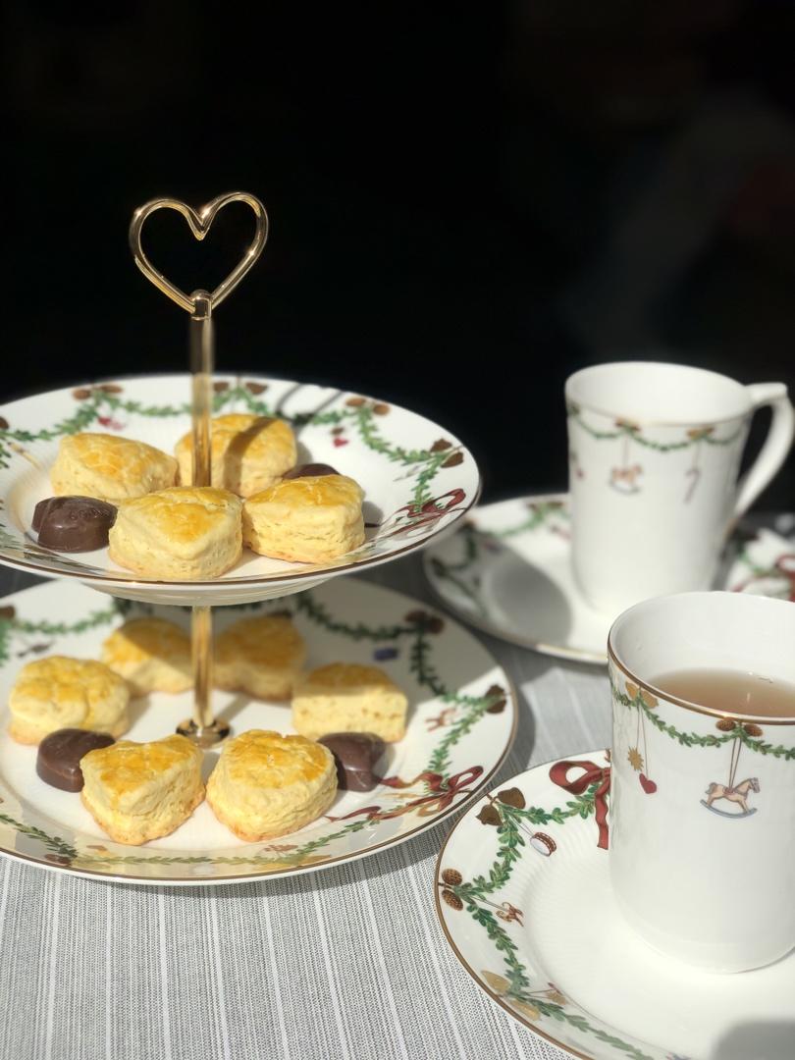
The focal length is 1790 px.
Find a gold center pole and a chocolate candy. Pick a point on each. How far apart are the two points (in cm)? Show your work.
Gold center pole: pixel (200, 404), depth ≈ 75.8 cm
Chocolate candy: pixel (74, 522), depth ≈ 72.8 cm
Offset in the image plane ≈ 7.0 cm
Depth offset = 75.8 − 72.8 = 3.0 cm
Total distance = √(offset in the image plane² + depth offset²) = √(7.0² + 3.0²) = 7.6 cm
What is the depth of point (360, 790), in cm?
77.9
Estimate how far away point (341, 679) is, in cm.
81.5
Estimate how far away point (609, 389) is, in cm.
97.0
